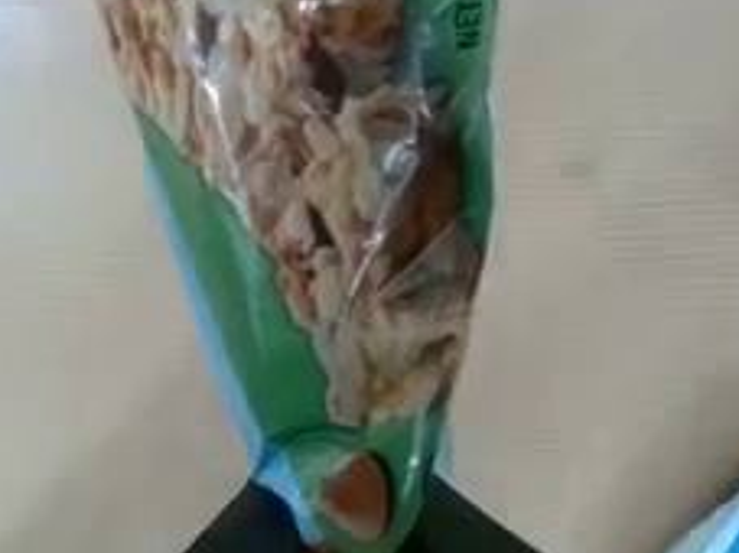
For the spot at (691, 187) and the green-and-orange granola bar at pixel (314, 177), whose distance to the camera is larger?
the spot at (691, 187)
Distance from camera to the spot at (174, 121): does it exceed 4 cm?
yep
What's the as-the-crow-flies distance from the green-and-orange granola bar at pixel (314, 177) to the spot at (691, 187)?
approximately 20.2 cm
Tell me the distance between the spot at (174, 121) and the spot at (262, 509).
approximately 3.5 cm
